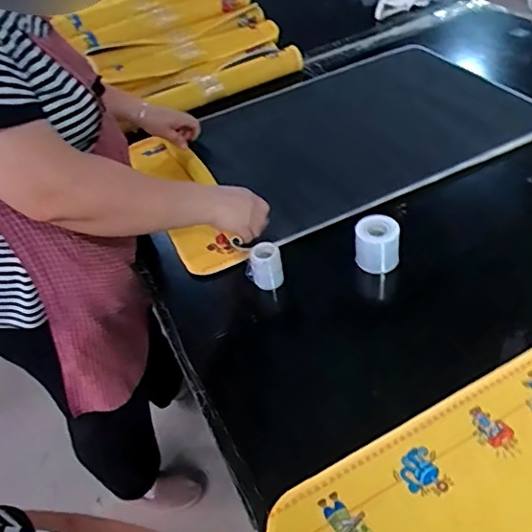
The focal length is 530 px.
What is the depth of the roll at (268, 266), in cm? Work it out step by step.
Edge pixels: (265, 241), (265, 291)
True size: about 7.8 cm
Size in pixels = 291 - 241 = 50 px
Distance from the camera = focal length * true size / size in pixels = 530 * 7.8 / 50 = 82.7 cm
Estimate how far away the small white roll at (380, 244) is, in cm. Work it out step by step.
Edge pixels: (377, 214), (377, 274)
True size: about 9.7 cm
Size in pixels = 274 - 214 = 60 px
Distance from the camera = focal length * true size / size in pixels = 530 * 9.7 / 60 = 85.7 cm
